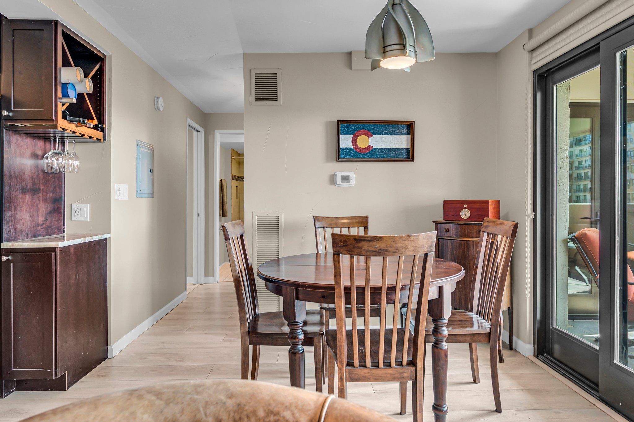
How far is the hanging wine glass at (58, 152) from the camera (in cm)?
235.7
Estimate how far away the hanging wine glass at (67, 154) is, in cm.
238.7
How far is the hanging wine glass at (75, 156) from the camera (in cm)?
242.6
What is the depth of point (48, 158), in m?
2.359
